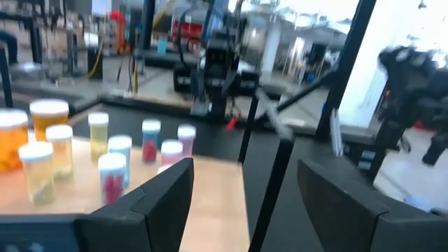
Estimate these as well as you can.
Q1. How far do the arm's fingertips sit from the bottles near <112, 164>?
A. 0.053 m
B. 0.176 m
C. 0.322 m
D. 0.097 m
A1. B

